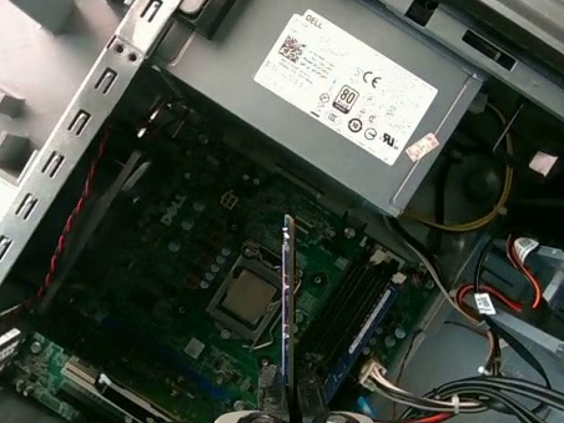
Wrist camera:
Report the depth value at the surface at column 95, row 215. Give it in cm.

roughly 22.9 centimeters

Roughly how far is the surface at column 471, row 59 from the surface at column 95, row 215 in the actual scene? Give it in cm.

roughly 18.8 centimeters

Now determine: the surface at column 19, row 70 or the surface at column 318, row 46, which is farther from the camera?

the surface at column 19, row 70

